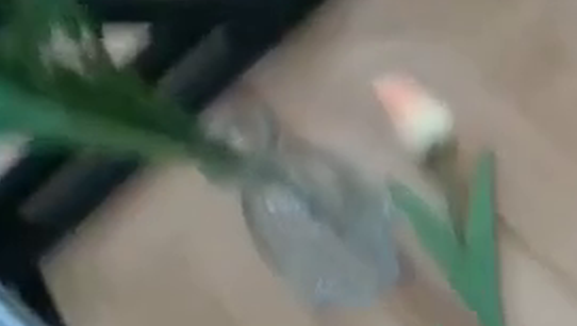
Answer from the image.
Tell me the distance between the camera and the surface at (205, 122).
About 46.5 cm
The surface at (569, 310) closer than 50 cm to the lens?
Yes
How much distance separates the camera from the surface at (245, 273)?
About 38.6 cm
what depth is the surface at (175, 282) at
About 40.8 cm
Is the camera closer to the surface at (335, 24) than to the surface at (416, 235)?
No
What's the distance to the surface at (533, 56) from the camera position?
About 36.7 cm
